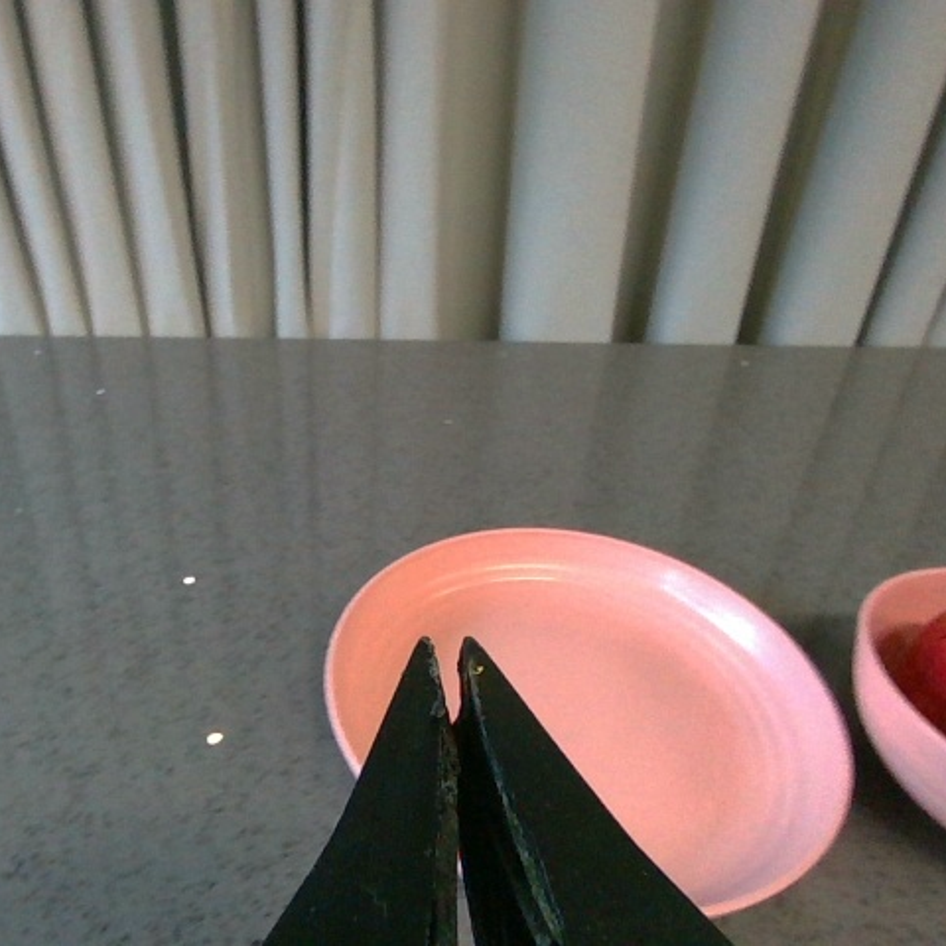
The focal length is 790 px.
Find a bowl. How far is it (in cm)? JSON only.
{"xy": [696, 718], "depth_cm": 32.3}
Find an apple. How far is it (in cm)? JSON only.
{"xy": [941, 661], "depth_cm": 28.9}
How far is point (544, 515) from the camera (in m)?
0.462
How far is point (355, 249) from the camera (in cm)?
64.0
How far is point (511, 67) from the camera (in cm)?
59.6
